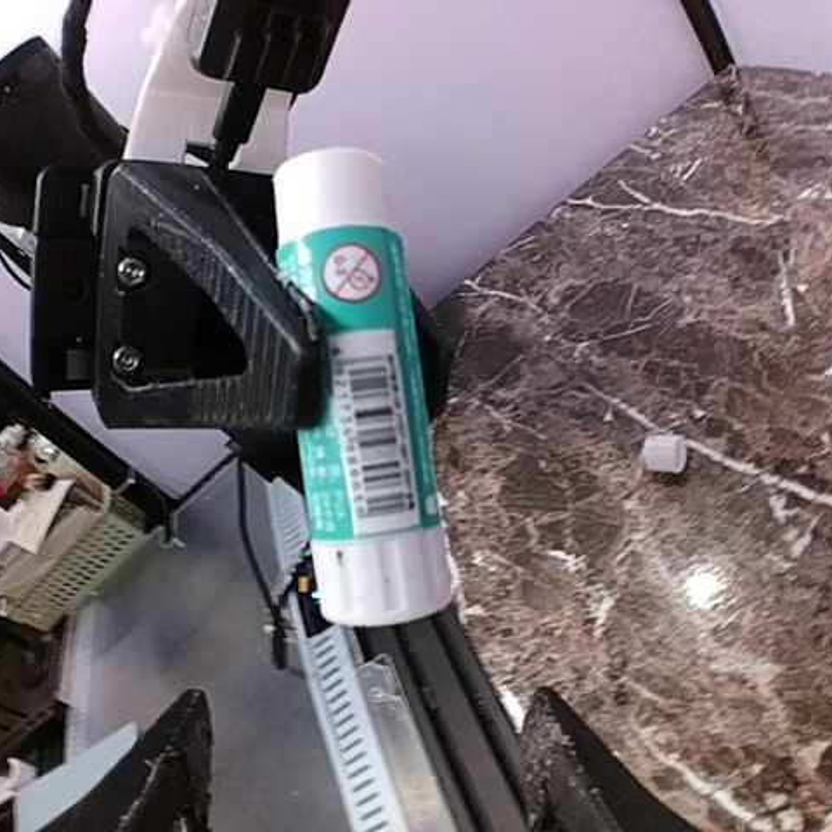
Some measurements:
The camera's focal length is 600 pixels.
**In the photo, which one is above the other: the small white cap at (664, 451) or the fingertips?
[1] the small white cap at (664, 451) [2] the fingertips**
1

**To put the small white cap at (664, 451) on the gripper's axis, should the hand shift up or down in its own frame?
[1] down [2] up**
1

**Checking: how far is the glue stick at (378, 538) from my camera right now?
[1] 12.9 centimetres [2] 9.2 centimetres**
2

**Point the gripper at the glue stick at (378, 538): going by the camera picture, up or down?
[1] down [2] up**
2

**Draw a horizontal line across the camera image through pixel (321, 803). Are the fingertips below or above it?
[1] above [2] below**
1

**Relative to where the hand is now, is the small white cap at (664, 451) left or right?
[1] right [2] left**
1

